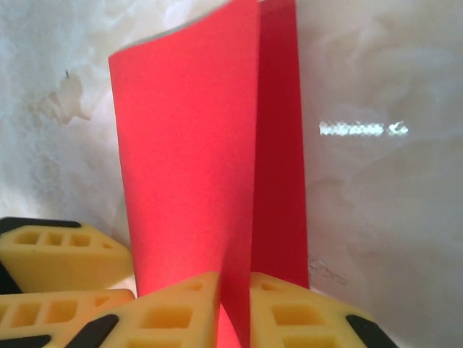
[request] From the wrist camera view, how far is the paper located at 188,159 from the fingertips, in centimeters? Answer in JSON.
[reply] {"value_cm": 4.9}
